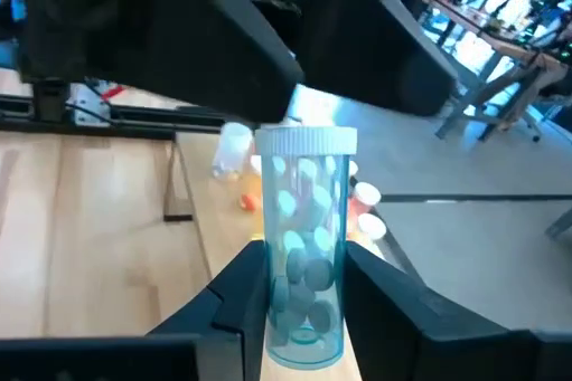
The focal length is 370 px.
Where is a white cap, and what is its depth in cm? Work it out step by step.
Pixel: (372, 225)
Edge pixels: (360, 215), (382, 236)
Span in pixels = √((382 - 360)² + (236 - 215)²) = 30 px
Actual span ≈ 2.7 cm
Depth = focal length × actual span / span in pixels = 370 × 2.7 / 30 = 33.3 cm
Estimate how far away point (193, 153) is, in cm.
42.8
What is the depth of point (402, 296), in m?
0.070
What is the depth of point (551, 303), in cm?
197.7
